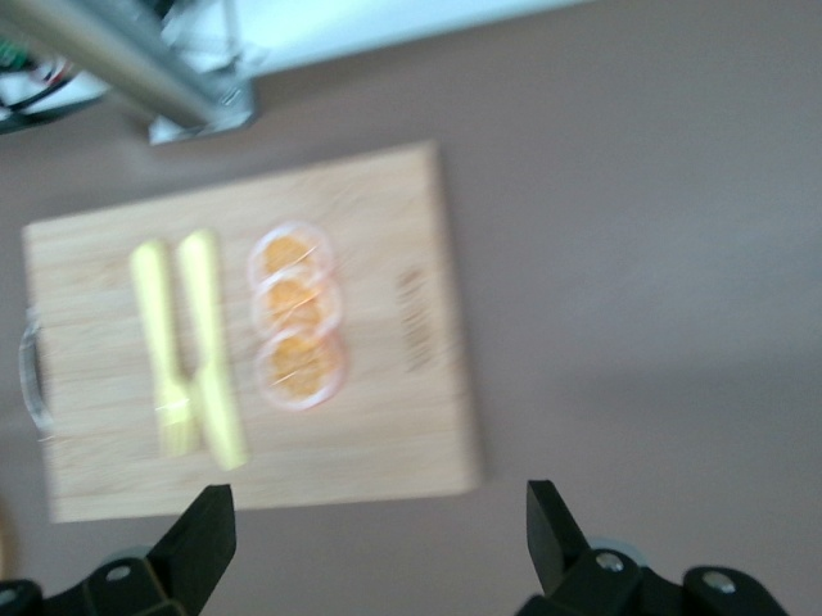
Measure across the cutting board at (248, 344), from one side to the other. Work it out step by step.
Real size ≈ 24.0 cm
Edge pixels: (230, 183), (267, 507)
Apparent size = sqrt((267 - 230)^2 + (507 - 183)^2) = 326 px
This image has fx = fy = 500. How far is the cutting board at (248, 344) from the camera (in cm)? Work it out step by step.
Depth = focal length * real size / apparent size = 500 * 24.0 / 326 = 36.8 cm
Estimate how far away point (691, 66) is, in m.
0.33
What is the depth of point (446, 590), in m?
0.35
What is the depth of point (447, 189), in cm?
35.6
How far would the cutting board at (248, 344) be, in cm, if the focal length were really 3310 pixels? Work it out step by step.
Depth = focal length * real size / apparent size = 3310 * 24.0 / 326 = 243.7 cm
